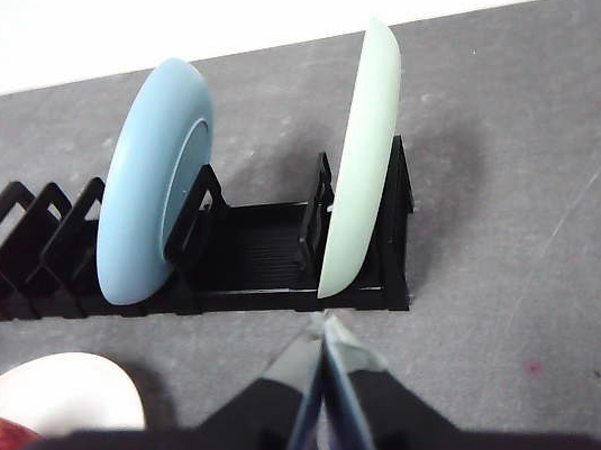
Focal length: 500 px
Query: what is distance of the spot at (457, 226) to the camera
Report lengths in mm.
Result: 427mm
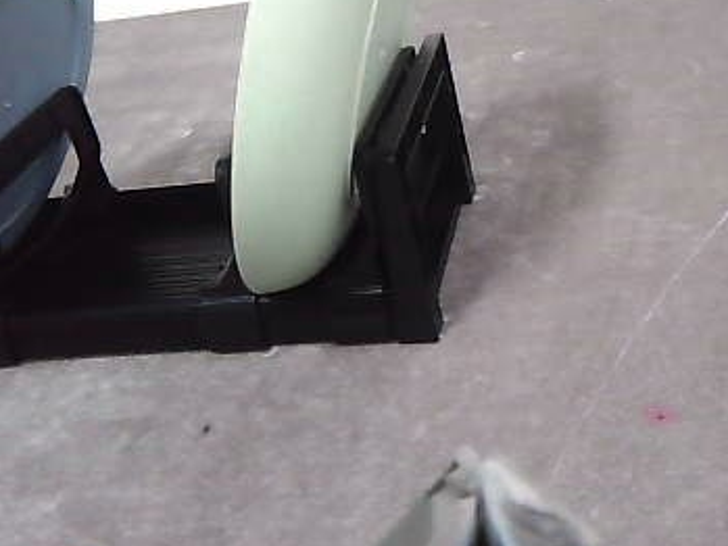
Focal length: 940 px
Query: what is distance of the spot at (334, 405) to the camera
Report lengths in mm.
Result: 340mm
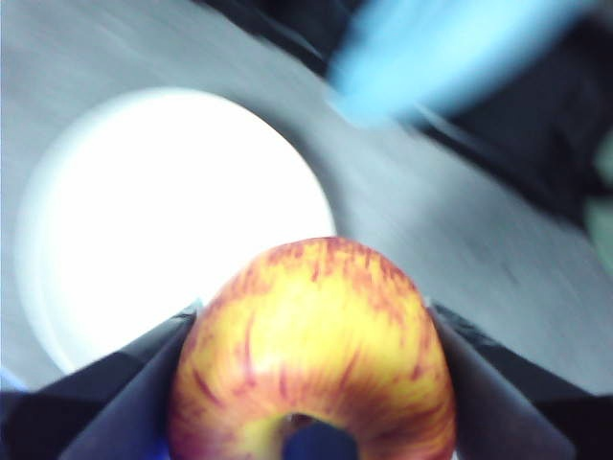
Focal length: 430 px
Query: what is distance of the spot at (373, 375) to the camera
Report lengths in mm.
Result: 81mm
